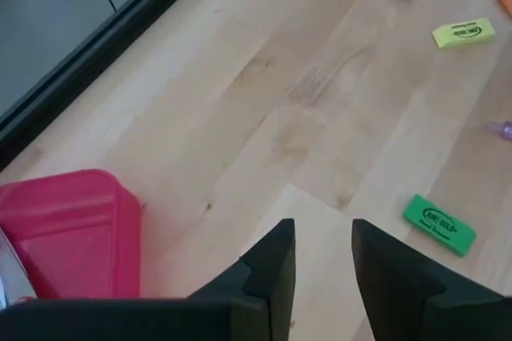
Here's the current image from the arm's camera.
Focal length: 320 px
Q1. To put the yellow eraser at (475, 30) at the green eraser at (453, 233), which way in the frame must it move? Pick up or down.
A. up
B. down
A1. B

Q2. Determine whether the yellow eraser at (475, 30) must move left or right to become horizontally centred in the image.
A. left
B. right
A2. A

